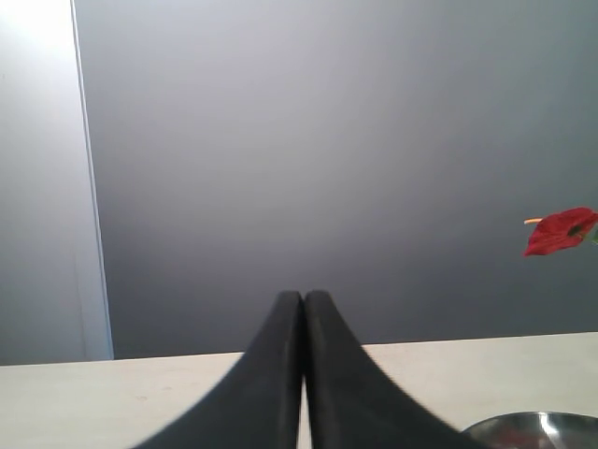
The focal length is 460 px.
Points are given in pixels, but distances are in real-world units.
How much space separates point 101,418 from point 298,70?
0.494 meters

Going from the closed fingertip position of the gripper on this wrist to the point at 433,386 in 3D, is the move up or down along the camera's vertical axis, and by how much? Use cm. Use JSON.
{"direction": "down", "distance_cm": 15.7}

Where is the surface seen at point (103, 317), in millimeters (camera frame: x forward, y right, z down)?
(734, -307, 180)

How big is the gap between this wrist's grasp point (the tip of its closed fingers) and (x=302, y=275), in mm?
619

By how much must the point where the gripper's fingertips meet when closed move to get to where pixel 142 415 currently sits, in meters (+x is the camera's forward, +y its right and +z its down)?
(0.317, -0.147, 0.167)

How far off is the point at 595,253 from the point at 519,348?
0.294m

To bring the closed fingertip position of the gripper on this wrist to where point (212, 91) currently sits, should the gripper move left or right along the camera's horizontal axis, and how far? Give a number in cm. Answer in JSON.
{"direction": "left", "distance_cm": 12.5}

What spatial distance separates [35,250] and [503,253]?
0.731 meters

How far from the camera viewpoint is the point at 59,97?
654 millimetres

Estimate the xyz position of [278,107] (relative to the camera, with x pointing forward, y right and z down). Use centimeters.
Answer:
(67.9, -2.7, -14.3)

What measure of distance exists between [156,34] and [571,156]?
0.649m

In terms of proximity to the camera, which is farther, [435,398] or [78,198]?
[78,198]

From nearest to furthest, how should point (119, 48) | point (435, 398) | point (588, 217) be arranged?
point (588, 217) → point (435, 398) → point (119, 48)

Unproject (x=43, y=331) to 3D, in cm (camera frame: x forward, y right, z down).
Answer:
(73.9, -40.4, 20.3)

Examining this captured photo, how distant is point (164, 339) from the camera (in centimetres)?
74.9

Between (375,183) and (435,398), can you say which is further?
(375,183)

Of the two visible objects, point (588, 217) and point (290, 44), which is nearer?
point (588, 217)

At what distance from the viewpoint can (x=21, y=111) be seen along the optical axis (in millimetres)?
659

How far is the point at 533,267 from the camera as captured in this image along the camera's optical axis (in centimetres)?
75.8

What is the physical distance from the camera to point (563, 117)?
27.90 inches

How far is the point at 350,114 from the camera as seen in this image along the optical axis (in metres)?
0.688

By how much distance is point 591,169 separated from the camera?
28.73 inches

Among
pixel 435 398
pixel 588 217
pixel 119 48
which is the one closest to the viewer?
pixel 588 217

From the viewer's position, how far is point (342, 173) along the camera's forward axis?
706mm

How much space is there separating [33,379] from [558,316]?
2.543 feet

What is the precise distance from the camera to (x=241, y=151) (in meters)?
0.691

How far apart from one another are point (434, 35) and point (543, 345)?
1.451 feet
